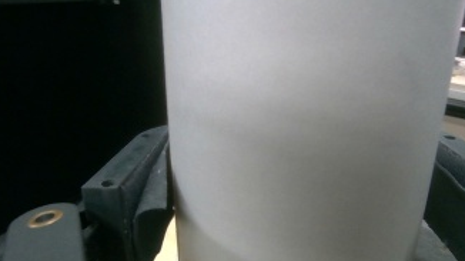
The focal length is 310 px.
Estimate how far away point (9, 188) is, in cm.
88.9
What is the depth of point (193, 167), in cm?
6.7
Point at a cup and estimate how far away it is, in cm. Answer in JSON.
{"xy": [311, 127], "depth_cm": 5.4}
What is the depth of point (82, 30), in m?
1.01
